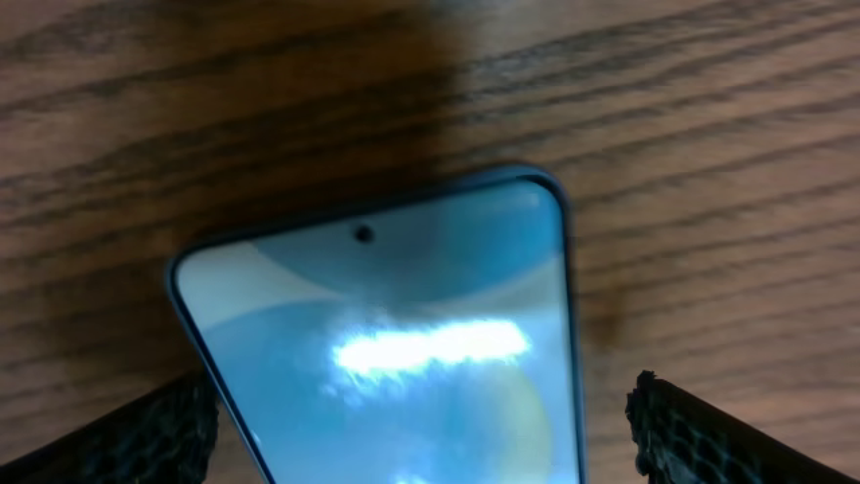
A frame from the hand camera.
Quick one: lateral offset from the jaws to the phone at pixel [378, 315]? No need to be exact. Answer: 0.01 m to the left
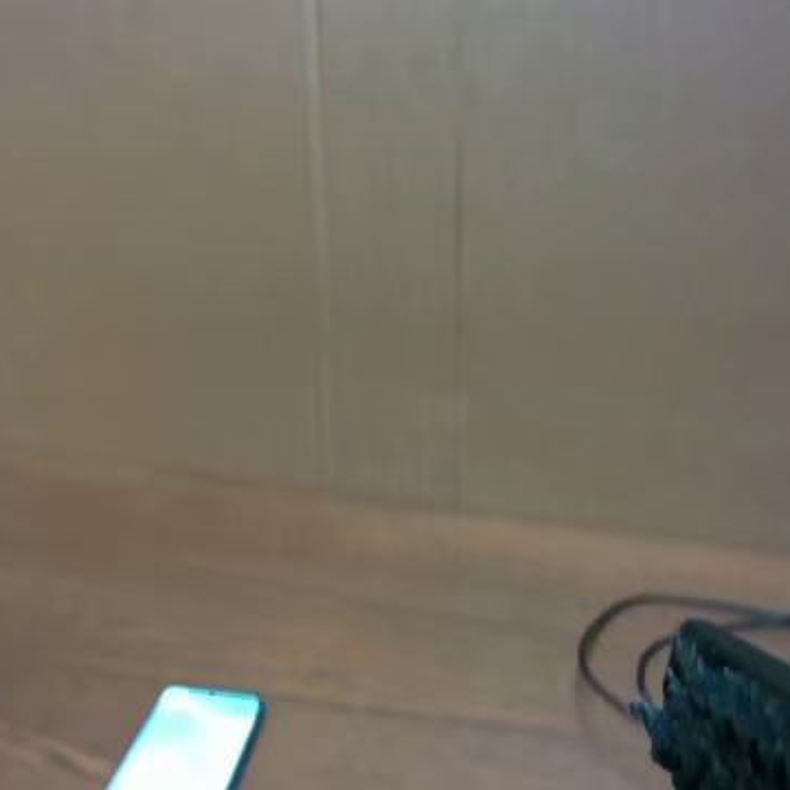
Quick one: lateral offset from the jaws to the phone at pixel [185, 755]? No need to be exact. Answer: 0.09 m to the left
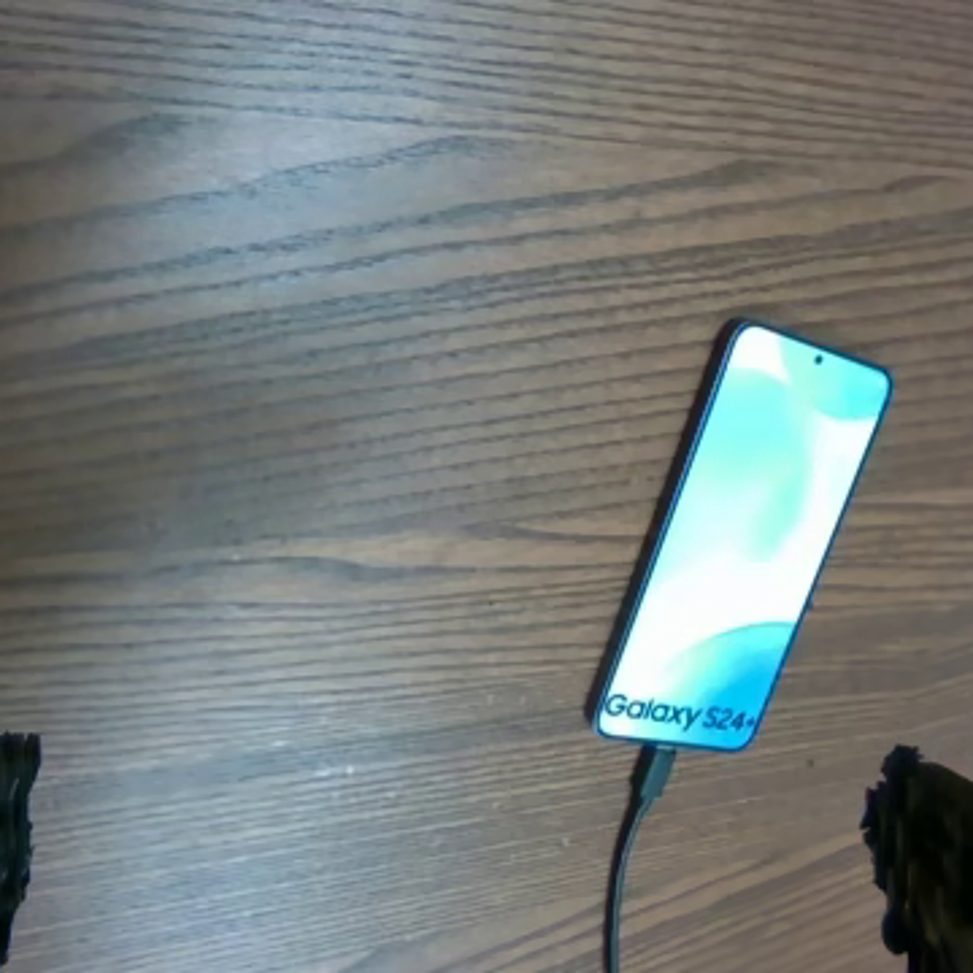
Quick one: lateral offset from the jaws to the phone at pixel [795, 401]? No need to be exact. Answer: 0.11 m to the right
